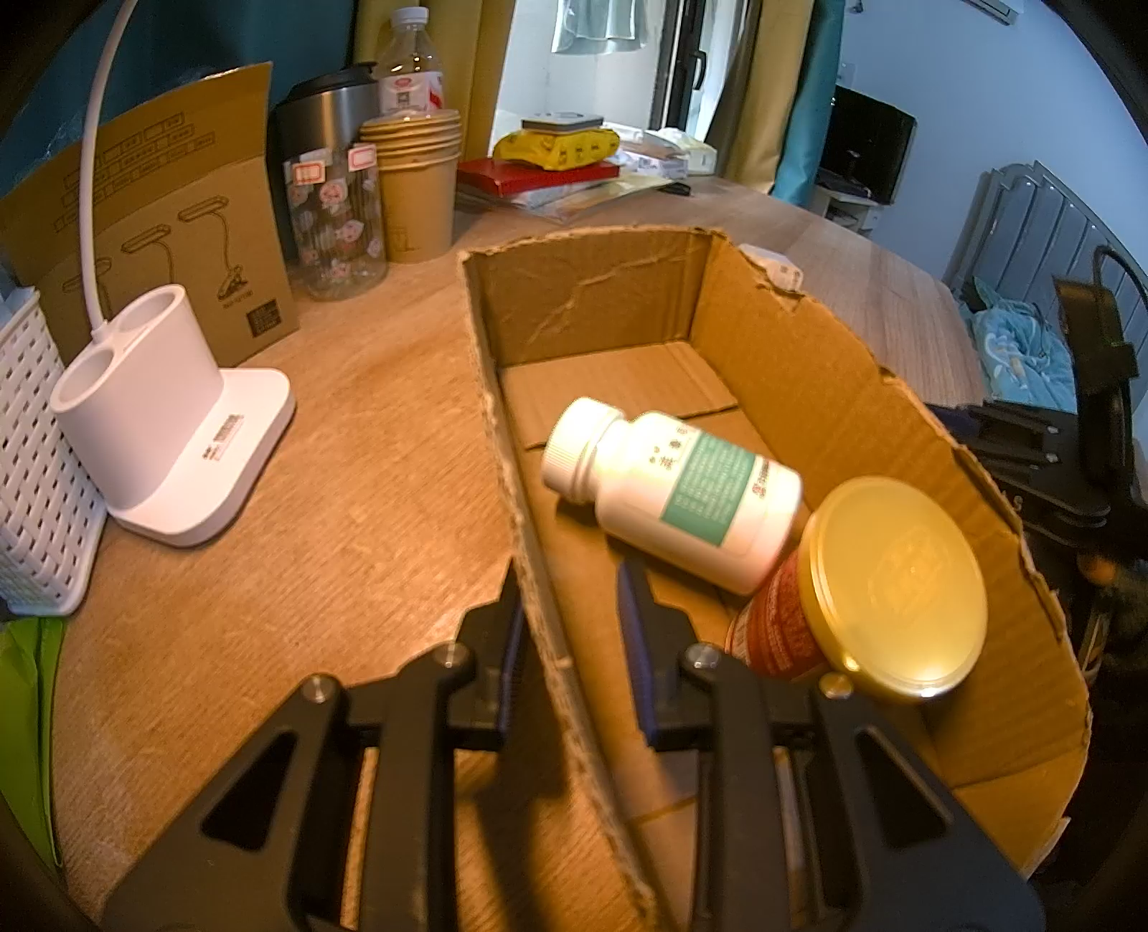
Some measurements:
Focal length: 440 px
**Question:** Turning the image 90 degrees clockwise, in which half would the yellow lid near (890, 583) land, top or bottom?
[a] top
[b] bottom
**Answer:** [b]

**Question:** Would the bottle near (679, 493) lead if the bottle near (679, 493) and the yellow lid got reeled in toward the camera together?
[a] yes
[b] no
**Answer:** [b]

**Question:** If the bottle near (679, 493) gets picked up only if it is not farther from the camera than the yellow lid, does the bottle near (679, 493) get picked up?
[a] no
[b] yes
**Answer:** [a]

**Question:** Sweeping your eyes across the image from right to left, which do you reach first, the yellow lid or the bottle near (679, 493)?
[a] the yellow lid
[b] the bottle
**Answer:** [a]

